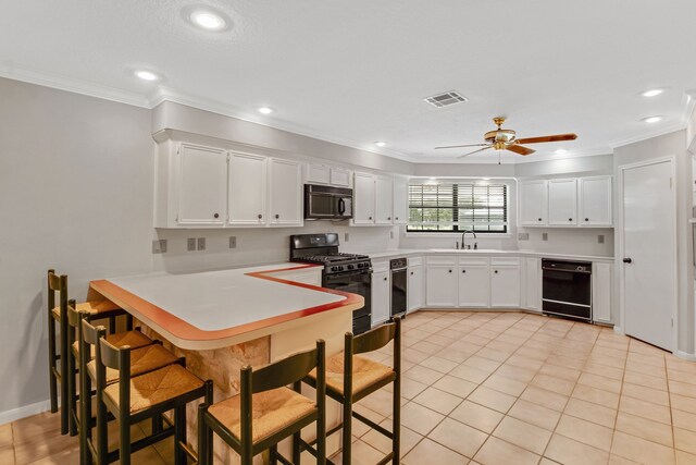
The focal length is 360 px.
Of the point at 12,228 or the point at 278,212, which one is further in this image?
the point at 278,212

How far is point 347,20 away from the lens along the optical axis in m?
2.02

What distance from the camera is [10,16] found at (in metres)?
1.99

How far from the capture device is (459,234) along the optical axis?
6.35 metres

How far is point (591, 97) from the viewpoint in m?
3.18

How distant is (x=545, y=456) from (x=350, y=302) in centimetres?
155

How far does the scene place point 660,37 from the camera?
217 cm

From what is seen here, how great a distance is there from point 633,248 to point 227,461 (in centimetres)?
502

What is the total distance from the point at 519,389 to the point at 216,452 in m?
2.51

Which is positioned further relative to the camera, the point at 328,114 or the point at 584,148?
the point at 584,148

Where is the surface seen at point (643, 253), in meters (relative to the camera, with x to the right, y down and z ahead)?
(3.56, 0.25, 4.30)

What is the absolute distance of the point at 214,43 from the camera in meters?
2.26

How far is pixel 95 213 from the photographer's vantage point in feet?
9.70

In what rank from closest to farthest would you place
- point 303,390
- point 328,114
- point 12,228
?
point 303,390, point 12,228, point 328,114

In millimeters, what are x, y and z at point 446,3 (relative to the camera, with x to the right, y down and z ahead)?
(513, -1191, 1862)

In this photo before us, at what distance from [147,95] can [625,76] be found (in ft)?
12.8

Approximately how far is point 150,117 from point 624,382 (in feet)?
16.1

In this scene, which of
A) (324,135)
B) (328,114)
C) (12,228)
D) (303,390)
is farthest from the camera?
(324,135)

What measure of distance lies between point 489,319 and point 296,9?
15.8ft

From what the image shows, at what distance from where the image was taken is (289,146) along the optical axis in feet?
13.3

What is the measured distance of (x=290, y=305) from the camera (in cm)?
199

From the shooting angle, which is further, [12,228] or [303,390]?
[12,228]

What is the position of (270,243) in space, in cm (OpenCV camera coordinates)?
(-91, 13, 416)
